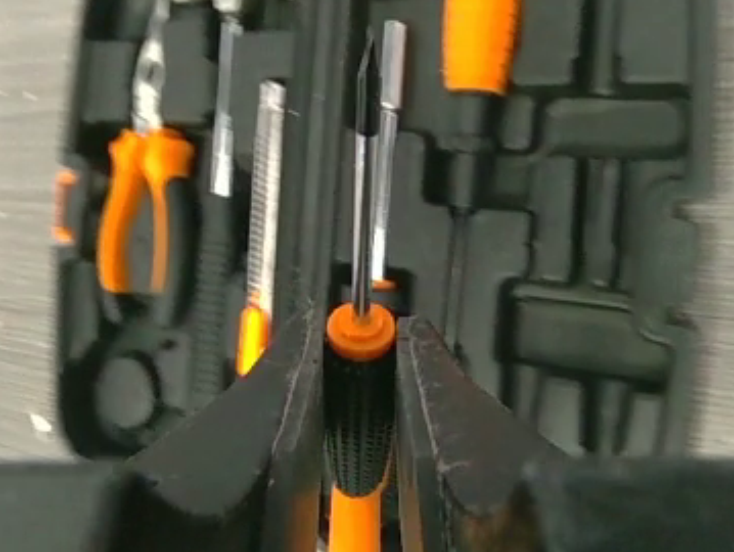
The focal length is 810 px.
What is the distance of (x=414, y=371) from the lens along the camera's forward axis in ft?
0.364

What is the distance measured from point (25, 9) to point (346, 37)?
0.251m

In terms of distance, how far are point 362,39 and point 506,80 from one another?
65 mm

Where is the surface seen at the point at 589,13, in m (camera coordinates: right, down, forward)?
(0.077, -0.090, 0.271)

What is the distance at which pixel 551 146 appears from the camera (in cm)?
29.0

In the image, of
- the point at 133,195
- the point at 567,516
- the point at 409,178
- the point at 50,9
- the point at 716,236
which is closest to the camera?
the point at 567,516

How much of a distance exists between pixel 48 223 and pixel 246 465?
0.414 metres

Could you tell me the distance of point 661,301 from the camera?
249mm

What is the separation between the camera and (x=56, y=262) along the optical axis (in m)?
0.400

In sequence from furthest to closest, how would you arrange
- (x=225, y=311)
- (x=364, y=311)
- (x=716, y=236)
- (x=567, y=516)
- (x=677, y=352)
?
(x=225, y=311) > (x=716, y=236) > (x=677, y=352) > (x=364, y=311) > (x=567, y=516)

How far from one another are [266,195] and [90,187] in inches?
4.19

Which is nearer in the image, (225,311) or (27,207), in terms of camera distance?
(225,311)

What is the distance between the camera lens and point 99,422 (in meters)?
0.408

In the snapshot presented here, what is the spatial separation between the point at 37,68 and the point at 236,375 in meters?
0.233

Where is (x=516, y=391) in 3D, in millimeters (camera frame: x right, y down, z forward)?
(53, 40, 285)

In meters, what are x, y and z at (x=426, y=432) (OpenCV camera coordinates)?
(0.007, 0.017, 0.090)

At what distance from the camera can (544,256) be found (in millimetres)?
276

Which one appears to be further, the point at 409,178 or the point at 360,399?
the point at 409,178

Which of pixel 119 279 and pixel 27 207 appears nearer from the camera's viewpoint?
pixel 119 279

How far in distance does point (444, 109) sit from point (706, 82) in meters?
0.097

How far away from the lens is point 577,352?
0.282 metres

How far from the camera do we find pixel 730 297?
268 mm

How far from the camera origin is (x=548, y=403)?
27.7cm
